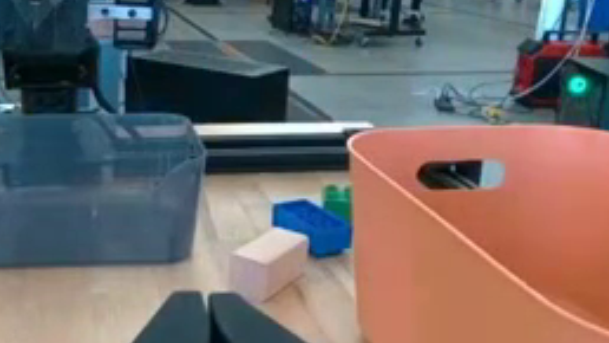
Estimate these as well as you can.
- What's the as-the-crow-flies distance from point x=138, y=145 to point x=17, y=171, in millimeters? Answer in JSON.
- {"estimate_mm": 89}
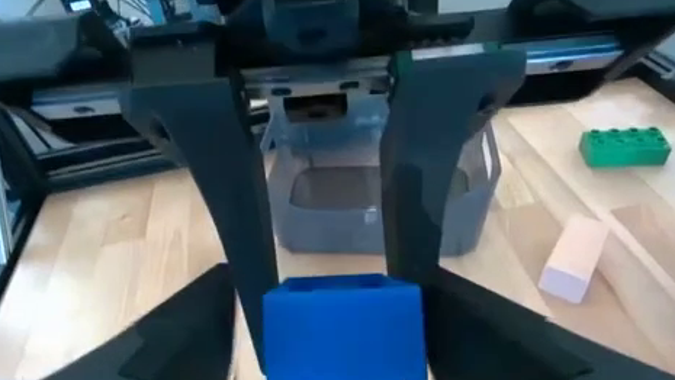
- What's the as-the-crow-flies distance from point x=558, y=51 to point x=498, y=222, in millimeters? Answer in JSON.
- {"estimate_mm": 309}
